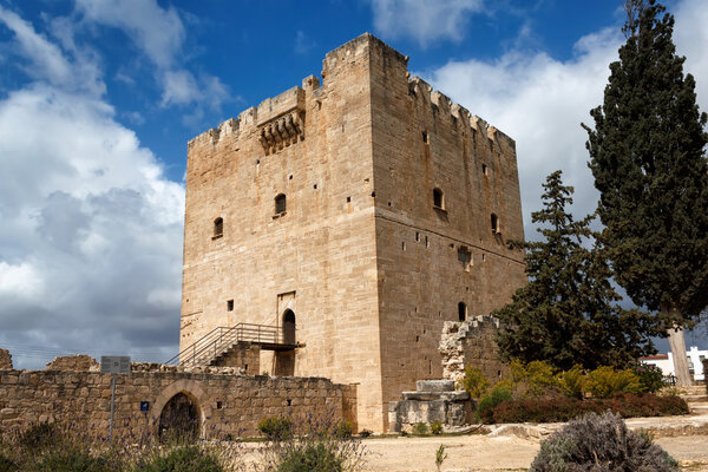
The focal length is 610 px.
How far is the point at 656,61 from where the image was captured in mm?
20875

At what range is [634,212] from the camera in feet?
65.3

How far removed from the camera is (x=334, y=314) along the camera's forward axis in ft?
57.9

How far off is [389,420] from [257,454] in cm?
623

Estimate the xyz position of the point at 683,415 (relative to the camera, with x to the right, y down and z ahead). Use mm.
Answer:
(6609, 3606, 12219)

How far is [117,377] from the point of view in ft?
40.8

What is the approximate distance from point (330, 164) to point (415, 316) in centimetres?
538

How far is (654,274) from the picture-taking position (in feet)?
63.2

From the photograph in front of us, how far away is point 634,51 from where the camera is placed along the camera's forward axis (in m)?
21.5

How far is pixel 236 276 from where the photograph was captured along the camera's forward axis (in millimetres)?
21125

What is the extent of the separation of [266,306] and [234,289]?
1.91 metres

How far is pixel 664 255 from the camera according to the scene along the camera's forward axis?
1914 centimetres

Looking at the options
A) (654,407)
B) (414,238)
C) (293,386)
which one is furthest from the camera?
(414,238)

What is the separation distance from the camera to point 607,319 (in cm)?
1647

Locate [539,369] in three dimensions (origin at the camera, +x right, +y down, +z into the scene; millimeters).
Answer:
(4850, 3495, 15914)

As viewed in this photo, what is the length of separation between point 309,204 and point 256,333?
447 cm

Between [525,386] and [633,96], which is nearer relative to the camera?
[525,386]

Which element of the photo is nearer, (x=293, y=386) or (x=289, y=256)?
(x=293, y=386)

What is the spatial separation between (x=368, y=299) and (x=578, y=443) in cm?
1106

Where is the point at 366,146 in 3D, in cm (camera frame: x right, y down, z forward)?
(37, -264, 1805)

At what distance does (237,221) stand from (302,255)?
382 cm

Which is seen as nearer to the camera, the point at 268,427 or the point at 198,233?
the point at 268,427

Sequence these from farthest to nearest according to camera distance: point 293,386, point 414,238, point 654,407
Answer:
point 414,238, point 293,386, point 654,407
